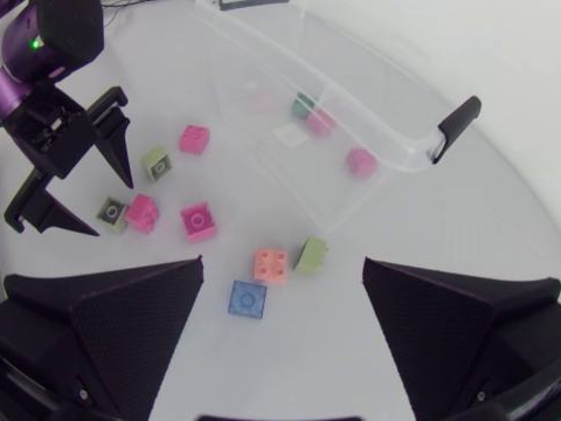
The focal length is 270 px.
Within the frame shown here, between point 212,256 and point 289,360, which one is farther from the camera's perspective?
point 212,256

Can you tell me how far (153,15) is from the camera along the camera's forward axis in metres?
0.55

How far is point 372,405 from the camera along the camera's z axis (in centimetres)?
21.0

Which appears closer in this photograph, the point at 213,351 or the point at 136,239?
the point at 213,351

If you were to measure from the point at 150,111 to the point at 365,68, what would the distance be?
1.050ft

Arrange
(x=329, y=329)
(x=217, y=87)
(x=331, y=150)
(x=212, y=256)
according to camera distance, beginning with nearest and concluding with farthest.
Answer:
(x=331, y=150) < (x=329, y=329) < (x=212, y=256) < (x=217, y=87)

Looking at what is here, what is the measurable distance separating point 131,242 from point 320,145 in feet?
0.73

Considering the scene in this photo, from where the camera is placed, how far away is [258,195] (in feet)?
1.02

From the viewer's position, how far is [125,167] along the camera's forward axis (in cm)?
23.9

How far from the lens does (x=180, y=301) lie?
80 millimetres

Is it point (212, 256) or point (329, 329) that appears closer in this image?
point (329, 329)

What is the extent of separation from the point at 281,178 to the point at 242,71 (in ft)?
0.44

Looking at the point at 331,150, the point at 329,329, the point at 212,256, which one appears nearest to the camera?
the point at 331,150

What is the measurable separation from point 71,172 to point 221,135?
23.0cm

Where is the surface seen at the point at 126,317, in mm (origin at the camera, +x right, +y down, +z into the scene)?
(-35, 25, 50)

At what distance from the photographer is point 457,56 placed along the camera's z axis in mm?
411

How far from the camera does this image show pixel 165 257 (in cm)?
26.1

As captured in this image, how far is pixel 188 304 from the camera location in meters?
0.09

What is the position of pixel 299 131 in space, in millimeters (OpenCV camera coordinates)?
(17, -69, 226)

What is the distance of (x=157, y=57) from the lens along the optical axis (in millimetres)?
434

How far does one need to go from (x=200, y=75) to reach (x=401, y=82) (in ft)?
1.09

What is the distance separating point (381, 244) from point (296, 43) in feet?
1.02

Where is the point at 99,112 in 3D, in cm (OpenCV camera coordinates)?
(-16.8, -8.7, 19.2)
